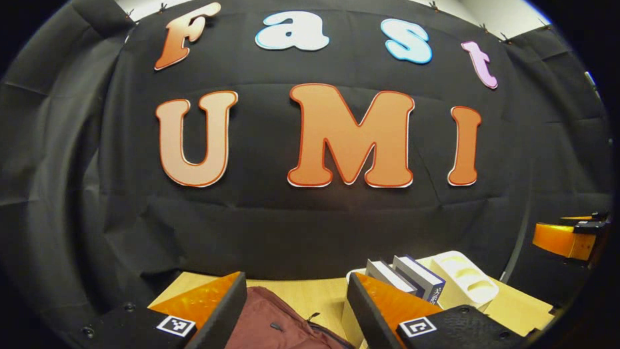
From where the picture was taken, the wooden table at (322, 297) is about 569 mm away.
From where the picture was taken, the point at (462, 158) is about 580 mm away.
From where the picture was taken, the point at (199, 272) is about 625 mm away.
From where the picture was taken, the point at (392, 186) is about 608 mm away.
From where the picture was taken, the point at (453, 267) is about 421 mm away.
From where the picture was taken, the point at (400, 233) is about 666 mm away.
